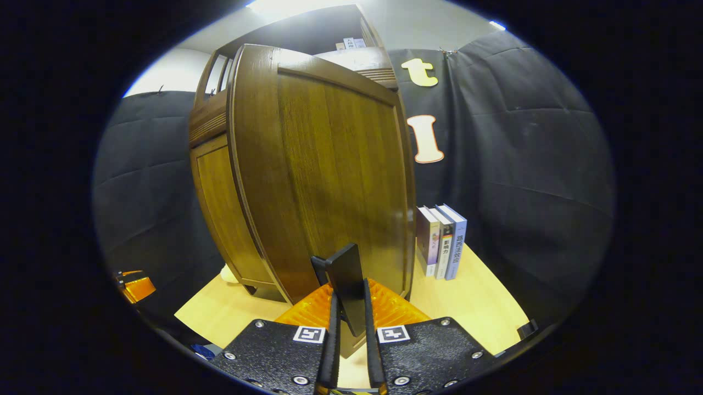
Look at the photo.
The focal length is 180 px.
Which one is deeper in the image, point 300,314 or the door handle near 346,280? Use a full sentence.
Measured from the camera, the farther of the door handle near 346,280 and point 300,314 is the door handle near 346,280.
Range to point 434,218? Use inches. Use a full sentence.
The distance between the lens and point 434,218 is 19.1 in.
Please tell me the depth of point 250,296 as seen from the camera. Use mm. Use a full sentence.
Point 250,296 lies at roughly 492 mm from the camera.
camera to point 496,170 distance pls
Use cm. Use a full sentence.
The camera sees point 496,170 at a depth of 55.2 cm.
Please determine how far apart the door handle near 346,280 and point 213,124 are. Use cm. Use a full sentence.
In the real scene, the door handle near 346,280 and point 213,124 are separated by 46.5 cm, point to point.
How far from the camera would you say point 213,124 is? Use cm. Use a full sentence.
The distance between the lens and point 213,124 is 28.5 cm.
